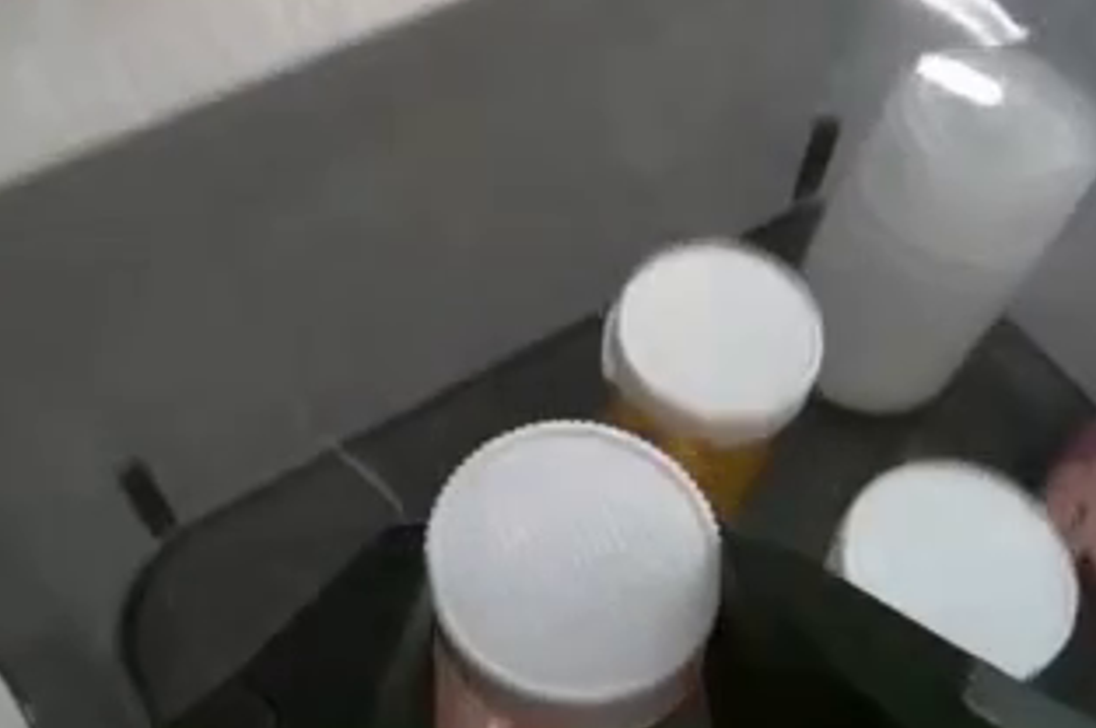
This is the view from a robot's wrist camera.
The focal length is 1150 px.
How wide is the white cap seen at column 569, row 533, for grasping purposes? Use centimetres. About 2.5 centimetres, judging by the image.
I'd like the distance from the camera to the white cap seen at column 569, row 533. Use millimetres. Maybe 99 millimetres.
